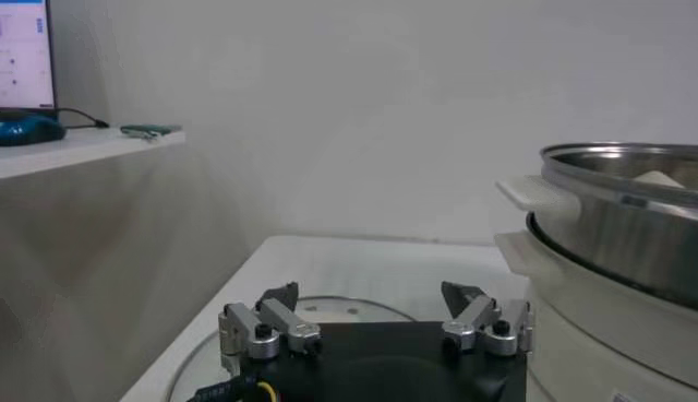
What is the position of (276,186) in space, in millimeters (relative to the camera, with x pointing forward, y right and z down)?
(707, -150, -36)

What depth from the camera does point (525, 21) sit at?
0.567 metres

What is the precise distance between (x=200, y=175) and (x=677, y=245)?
0.721 metres

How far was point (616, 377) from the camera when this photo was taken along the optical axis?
0.263 meters

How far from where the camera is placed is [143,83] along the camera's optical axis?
0.681 metres

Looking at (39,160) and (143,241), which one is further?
(143,241)

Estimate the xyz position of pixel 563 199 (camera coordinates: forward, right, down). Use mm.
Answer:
(281, 166, -4)

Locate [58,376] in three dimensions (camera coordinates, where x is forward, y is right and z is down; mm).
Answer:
(944, -782, 456)

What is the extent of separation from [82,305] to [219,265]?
1.291 feet

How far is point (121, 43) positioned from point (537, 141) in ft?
2.554

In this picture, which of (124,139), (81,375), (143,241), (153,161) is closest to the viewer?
(124,139)

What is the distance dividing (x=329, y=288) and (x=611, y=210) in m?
0.370

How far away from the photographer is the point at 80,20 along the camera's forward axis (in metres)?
0.661

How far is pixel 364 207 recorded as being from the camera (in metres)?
0.696

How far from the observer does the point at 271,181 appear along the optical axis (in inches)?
27.82

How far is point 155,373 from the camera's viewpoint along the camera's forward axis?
36.6 centimetres

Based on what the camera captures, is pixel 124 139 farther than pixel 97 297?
No

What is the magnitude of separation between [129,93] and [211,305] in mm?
474

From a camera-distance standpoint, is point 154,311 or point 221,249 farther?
point 154,311

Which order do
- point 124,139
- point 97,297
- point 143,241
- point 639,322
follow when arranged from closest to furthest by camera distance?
point 639,322 → point 124,139 → point 143,241 → point 97,297

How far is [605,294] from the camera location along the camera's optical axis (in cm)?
26.1

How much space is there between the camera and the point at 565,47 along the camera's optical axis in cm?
57.1

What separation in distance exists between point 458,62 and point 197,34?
0.464 m
